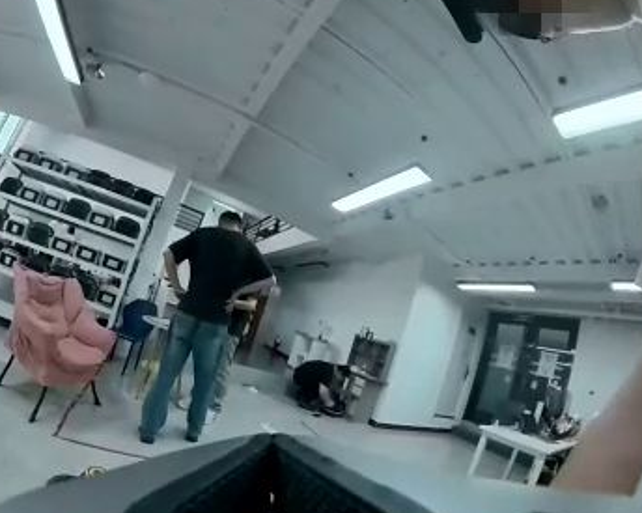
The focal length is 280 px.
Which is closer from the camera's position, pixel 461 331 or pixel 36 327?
pixel 36 327

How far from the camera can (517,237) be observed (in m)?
3.352

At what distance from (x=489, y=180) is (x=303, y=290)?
4.776 metres

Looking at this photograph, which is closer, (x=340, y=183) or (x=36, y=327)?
(x=36, y=327)

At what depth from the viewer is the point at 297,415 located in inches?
129.96

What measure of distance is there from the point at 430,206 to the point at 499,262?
1890 mm

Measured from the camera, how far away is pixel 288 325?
6503mm

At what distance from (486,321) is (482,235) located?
295.2 cm

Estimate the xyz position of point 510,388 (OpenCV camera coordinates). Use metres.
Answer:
(3.818, 2.433, 4.780)

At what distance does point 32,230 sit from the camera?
2.207 meters

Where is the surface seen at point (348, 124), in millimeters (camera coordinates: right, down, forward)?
(264, -1198, 2510)

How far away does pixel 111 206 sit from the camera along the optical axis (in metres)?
2.911

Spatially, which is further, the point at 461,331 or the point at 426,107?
the point at 461,331

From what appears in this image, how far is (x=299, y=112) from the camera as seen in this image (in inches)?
98.33

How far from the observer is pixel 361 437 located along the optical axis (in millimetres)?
3165

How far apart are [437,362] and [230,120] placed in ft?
15.811

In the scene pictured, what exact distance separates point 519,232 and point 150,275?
4.668m

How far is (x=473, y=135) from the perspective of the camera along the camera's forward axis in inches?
86.44

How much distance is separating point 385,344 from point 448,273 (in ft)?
5.721

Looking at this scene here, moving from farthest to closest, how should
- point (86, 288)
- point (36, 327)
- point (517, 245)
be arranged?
point (517, 245) > point (86, 288) > point (36, 327)

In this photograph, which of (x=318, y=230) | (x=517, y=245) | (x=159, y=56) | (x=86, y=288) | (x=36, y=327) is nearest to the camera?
(x=36, y=327)

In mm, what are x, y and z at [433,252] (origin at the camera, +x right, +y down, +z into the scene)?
(1813, -85, 4513)

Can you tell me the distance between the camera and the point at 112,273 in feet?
8.793
